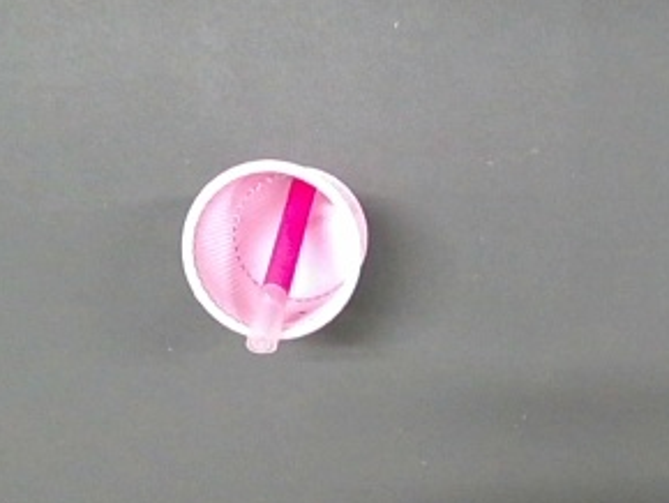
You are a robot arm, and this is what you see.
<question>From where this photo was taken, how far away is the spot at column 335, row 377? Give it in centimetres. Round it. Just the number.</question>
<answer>56</answer>
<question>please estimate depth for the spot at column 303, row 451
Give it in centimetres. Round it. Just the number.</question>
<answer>57</answer>
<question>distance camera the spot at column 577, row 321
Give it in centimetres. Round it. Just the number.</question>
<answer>54</answer>
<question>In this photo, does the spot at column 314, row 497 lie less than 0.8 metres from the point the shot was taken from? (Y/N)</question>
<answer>Y</answer>
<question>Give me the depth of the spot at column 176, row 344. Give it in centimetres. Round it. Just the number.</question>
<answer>57</answer>
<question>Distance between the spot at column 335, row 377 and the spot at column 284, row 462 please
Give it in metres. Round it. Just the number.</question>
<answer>0.07</answer>
